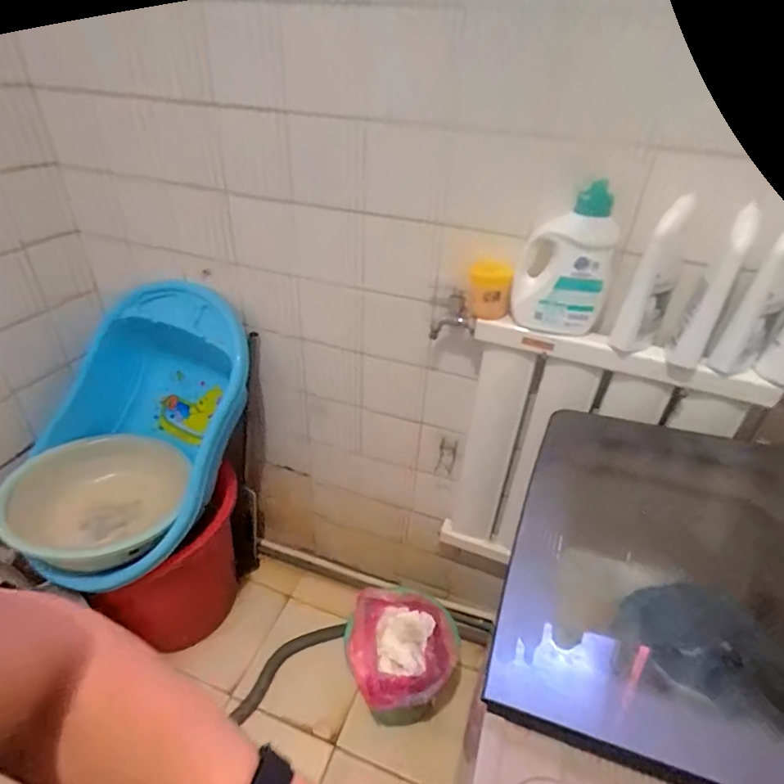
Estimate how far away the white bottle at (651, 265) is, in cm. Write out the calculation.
Endpoints: (689, 194), (625, 353)
Actual span ≈ 26.7 cm
Apparent span = sqrt((689 - 625)^2 + (353 - 194)^2) = 171 px
Focal length ≈ 480 px
Depth = focal length * actual span / apparent span = 480 * 26.7 / 171 = 74.9 cm
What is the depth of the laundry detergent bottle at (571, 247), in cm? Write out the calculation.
Endpoints: (600, 179), (567, 336)
Actual span ≈ 25.9 cm
Apparent span = sqrt((600 - 567)^2 + (336 - 179)^2) = 160 px
Depth = focal length * actual span / apparent span = 480 * 25.9 / 160 = 77.7 cm
